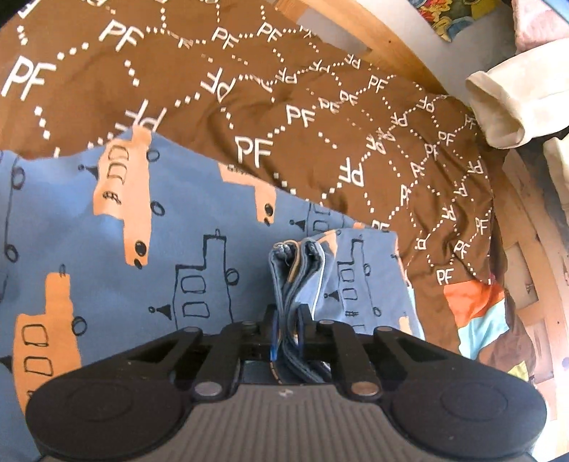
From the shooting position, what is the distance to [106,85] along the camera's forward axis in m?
0.139

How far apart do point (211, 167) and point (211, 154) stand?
2.8cm

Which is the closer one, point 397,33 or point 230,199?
point 230,199

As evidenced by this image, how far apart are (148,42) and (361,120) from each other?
289 millimetres

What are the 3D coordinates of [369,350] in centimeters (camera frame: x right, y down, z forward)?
(3.0, 4.2, 8.5)

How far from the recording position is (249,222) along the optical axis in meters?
0.188

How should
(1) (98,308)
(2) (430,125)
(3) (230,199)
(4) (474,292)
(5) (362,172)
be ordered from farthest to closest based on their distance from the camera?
(2) (430,125)
(4) (474,292)
(5) (362,172)
(3) (230,199)
(1) (98,308)

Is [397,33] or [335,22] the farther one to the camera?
[397,33]

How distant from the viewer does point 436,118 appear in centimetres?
41.1

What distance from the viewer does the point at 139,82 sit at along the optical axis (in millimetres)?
160

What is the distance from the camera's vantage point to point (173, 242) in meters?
0.155

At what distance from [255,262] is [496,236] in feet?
1.683

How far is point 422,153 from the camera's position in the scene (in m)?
0.394

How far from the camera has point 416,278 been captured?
33.2cm

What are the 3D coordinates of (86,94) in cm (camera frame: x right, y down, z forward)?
(-13.6, -9.5, 12.9)

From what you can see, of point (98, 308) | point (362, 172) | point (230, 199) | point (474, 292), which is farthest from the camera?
point (474, 292)

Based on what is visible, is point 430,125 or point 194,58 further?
point 430,125

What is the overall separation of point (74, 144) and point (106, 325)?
117 mm

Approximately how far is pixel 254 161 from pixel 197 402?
0.201 meters

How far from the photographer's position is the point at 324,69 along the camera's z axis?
0.366 metres

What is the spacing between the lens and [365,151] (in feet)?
0.991

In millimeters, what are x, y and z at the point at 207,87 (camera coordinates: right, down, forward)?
(-69, -128, 209)

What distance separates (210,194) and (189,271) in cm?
5.4
